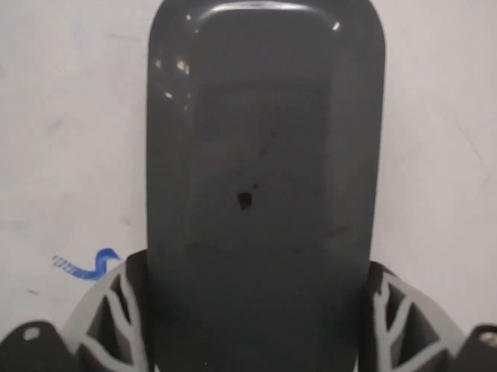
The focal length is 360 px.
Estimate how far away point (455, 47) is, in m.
0.108
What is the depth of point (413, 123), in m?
0.112
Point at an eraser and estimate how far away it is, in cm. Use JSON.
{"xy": [263, 180], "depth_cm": 9.3}
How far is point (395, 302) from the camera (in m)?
0.095
